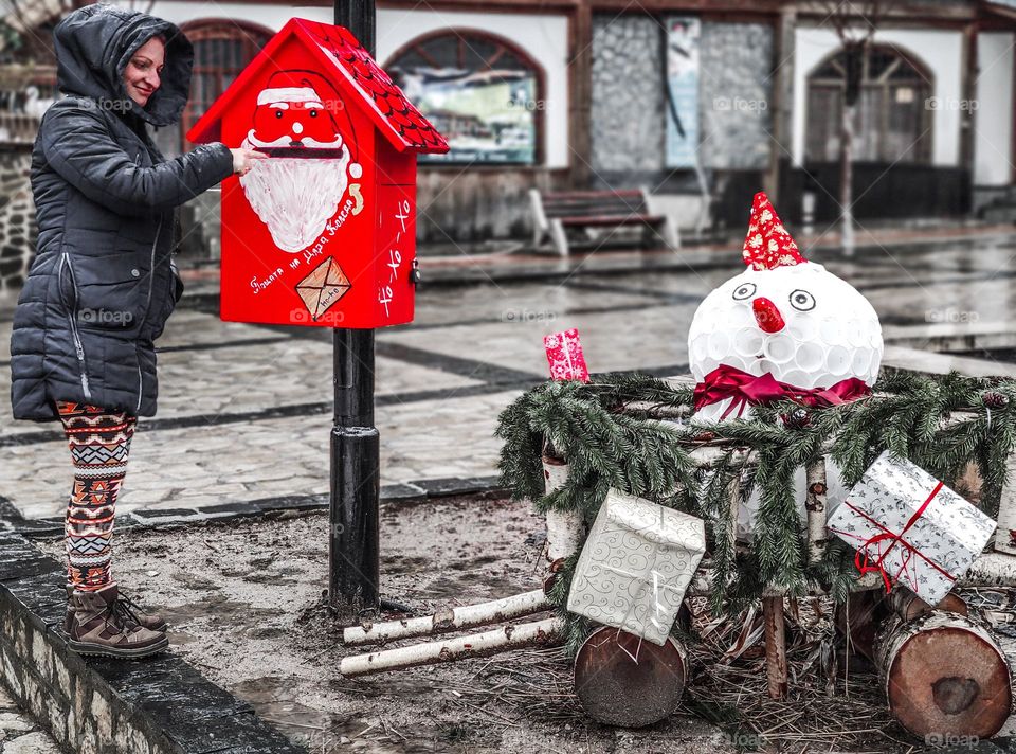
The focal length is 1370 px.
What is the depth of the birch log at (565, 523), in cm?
346.7
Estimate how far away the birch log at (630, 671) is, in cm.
332.4
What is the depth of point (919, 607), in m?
3.40
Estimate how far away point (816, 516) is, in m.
3.33
